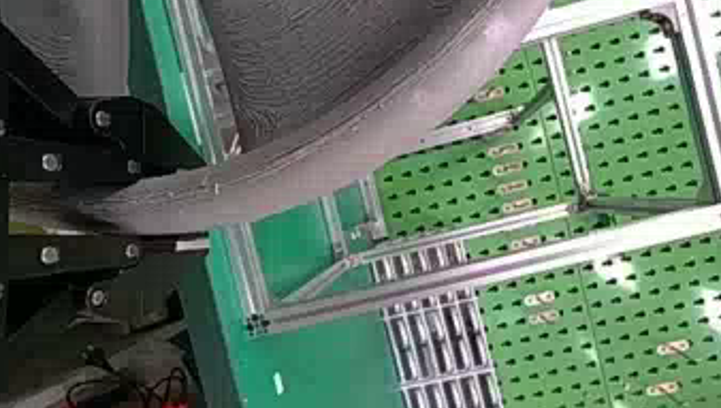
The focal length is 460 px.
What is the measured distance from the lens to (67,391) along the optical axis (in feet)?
2.70

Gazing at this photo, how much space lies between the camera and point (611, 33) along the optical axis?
3.719 feet

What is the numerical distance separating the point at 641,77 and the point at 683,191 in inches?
12.18

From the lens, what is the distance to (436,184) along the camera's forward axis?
1.22 m

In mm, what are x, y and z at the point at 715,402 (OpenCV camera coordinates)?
(918, 515, 1108)

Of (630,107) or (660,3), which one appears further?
(630,107)

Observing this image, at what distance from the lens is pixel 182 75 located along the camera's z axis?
0.43 m

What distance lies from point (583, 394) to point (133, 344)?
1112 mm

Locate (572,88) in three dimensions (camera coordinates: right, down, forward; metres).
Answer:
(0.549, -0.298, 1.153)

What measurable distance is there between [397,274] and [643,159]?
69.6cm

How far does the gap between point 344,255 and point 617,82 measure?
2.831ft

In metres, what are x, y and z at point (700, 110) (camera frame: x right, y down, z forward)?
(0.282, -0.078, 0.360)

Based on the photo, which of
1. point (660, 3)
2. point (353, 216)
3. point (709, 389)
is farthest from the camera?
point (709, 389)

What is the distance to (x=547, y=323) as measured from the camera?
1173 mm

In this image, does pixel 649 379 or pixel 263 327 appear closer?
pixel 263 327

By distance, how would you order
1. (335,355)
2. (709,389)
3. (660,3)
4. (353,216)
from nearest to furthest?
(660,3) < (335,355) < (353,216) < (709,389)

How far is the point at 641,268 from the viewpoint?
1133mm

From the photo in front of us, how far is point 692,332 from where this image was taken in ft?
3.66

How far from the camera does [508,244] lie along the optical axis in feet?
3.88

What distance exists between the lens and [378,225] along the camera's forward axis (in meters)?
1.22

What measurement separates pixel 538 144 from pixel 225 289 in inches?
38.85

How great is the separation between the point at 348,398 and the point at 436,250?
0.47 metres

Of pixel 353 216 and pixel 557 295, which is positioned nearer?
pixel 353 216
